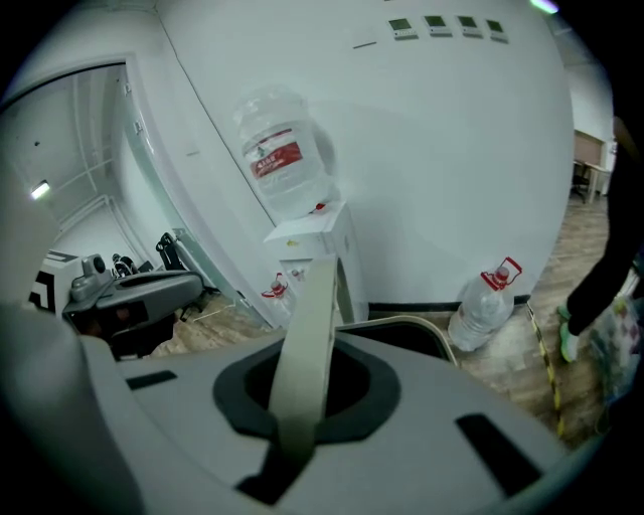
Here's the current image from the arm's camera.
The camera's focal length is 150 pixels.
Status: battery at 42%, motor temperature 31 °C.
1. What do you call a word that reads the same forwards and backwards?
A word that reads the same both ways is called a palindrome.
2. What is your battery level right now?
42%
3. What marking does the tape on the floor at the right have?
Yellow and black stripes
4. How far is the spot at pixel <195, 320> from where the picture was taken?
160.3 centimeters
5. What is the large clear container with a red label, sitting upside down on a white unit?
It's a large plastic water bottle on a water dispenser.
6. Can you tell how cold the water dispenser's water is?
No, I can't tell the water's temperature from what I see.
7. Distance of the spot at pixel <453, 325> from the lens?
64.0 centimeters
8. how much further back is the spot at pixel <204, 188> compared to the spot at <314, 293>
58.3 centimeters
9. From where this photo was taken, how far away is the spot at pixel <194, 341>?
129.4 centimeters
